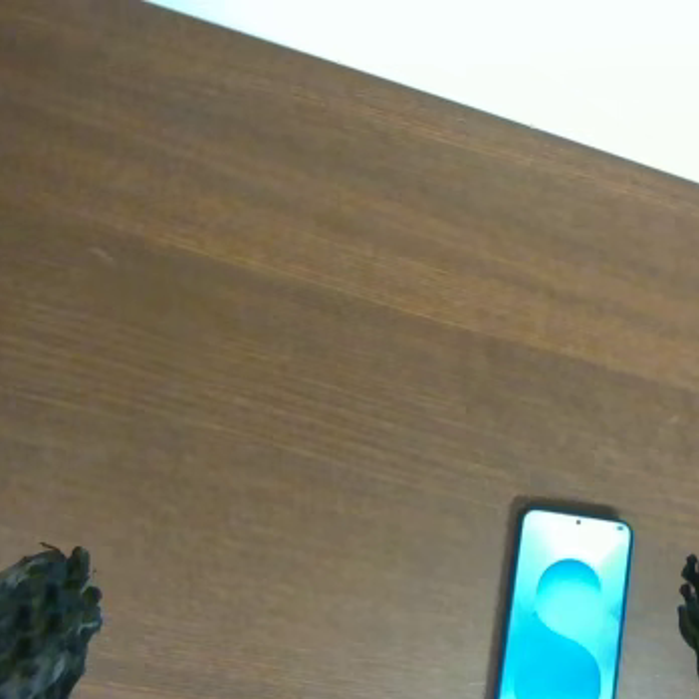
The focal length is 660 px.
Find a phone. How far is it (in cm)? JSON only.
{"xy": [573, 551], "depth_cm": 41.1}
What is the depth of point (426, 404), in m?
0.413
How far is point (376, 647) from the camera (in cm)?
38.8
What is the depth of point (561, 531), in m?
0.411
